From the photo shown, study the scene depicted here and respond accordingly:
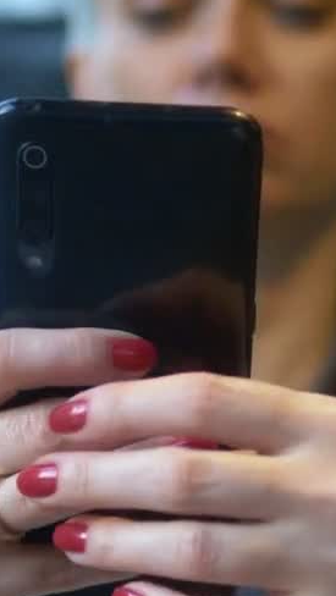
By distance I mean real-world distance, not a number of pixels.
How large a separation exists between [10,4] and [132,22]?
1.06 feet

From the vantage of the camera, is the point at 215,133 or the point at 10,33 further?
the point at 10,33

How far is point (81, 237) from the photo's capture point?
503 mm

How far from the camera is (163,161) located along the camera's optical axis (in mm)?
502

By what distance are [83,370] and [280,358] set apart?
23.4 inches

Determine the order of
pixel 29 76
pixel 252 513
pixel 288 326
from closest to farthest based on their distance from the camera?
pixel 252 513, pixel 288 326, pixel 29 76

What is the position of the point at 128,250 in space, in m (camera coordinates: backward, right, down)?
(-0.50, -0.01, -0.02)

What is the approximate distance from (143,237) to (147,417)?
0.07 metres

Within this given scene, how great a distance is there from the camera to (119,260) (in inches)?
19.8

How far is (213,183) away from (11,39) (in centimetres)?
101

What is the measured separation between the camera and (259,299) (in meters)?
1.10

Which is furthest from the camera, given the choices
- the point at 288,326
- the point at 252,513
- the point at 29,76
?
the point at 29,76

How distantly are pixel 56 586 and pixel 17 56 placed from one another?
998 mm

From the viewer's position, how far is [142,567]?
47 centimetres

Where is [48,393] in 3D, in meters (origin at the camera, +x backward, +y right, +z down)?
(-0.51, -0.04, 0.03)

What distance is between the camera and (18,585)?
532 mm

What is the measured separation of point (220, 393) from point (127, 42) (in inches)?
31.0

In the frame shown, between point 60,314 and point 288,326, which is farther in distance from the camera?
point 288,326

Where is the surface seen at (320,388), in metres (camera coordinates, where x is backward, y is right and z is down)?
(-1.03, 0.11, 0.06)

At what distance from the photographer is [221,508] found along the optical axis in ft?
1.52

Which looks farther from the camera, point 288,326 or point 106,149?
point 288,326

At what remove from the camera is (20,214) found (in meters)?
0.50

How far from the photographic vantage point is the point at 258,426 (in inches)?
18.2
